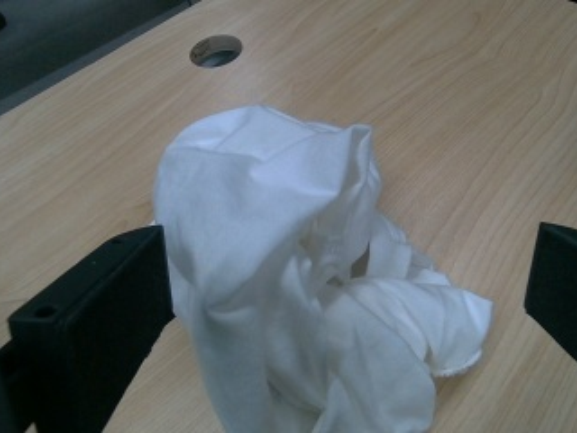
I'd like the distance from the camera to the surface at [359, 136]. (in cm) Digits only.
13.0
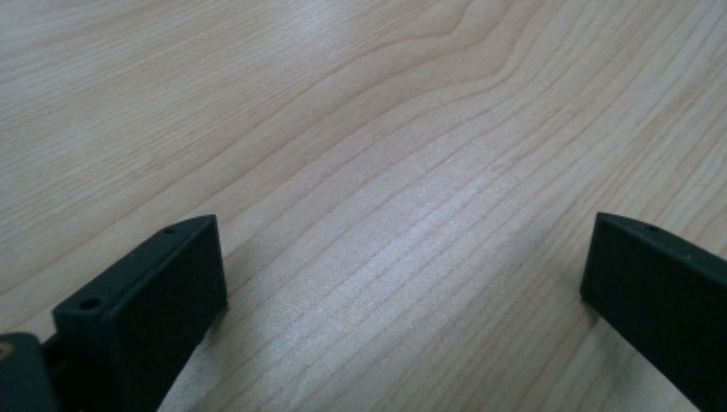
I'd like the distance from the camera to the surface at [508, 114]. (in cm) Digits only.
12.1
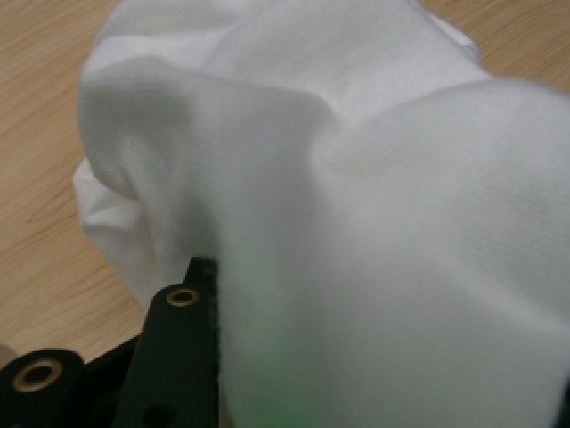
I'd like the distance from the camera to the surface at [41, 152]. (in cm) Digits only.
20.2
